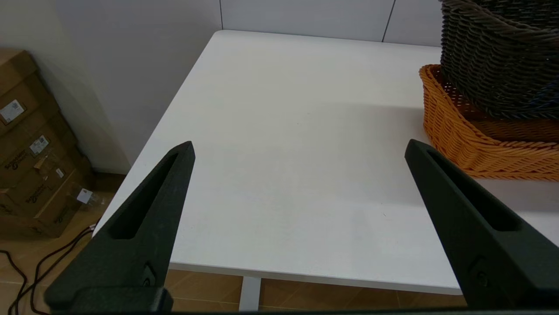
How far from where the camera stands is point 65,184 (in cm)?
108.6

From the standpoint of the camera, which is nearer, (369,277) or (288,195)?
(369,277)

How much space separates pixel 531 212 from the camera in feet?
1.16

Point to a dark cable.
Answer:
(24, 277)

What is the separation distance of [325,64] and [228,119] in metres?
0.28

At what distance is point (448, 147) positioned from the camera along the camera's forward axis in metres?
0.38

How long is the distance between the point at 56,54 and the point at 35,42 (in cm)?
5.5

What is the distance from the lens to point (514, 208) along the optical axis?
355 millimetres

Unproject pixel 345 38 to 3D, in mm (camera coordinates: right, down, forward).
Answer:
(154, -308, 706)

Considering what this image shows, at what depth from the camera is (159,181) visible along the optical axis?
93 millimetres

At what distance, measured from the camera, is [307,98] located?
20.05 inches

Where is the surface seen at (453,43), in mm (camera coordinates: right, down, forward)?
(227, -157, 375)

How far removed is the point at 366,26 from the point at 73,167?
1.18m

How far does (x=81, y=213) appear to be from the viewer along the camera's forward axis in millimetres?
1154

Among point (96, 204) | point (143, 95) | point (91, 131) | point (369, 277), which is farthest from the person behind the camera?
point (96, 204)

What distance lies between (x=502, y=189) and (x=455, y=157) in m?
0.08

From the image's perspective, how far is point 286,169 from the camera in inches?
15.11

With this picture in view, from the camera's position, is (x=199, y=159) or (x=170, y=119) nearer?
(x=199, y=159)
